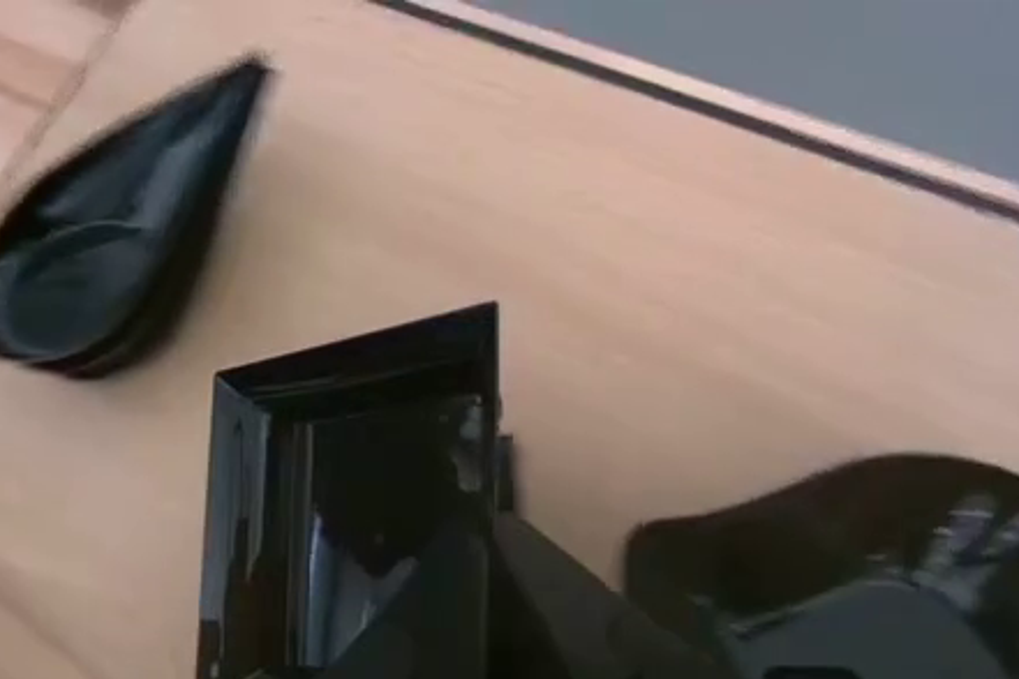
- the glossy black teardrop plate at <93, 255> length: 8 cm
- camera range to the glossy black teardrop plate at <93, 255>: 19 cm
